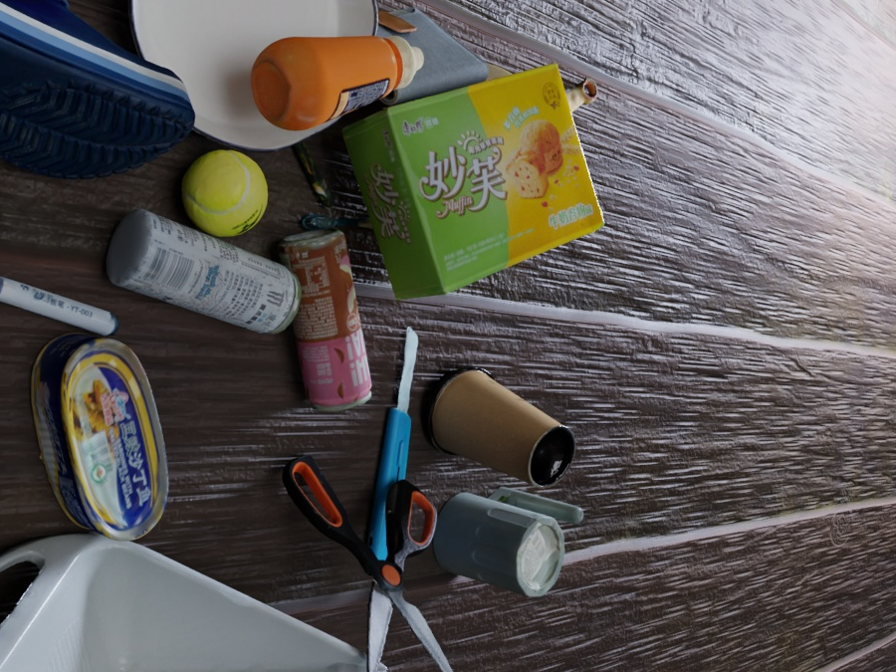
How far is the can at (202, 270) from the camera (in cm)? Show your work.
Opposite edges: (109, 242), (299, 304)
True size parallel to the image plane ≈ 15.1 cm
Size in the image = sqrt((299 - 109)^2 + (304 - 242)^2) = 200 px
Focal length ≈ 910 px
Depth = focal length * true size / size in the image = 910 * 15.1 / 200 = 68.7 cm
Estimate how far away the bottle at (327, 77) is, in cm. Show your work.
Opposite edges: (251, 68), (422, 65)
True size parallel to the image plane ≈ 12.9 cm
Size in the image = sqrt((422 - 251)^2 + (68 - 65)^2) = 171 px
Depth = focal length * true size / size in the image = 910 * 12.9 / 171 = 68.6 cm
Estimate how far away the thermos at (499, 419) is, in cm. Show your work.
Opposite edges: (432, 387), (561, 476)
True size parallel to the image plane ≈ 14.9 cm
Size in the image = sqrt((561 - 432)^2 + (476 - 387)^2) = 157 px
Depth = focal length * true size / size in the image = 910 * 14.9 / 157 = 86.4 cm
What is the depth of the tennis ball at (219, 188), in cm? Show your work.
Opposite edges: (180, 192), (268, 192)
True size parallel to the image plane ≈ 6.7 cm
Size in the image = 268 - 180 = 88 px
Depth = focal length * true size / size in the image = 910 * 6.7 / 88 = 69.3 cm
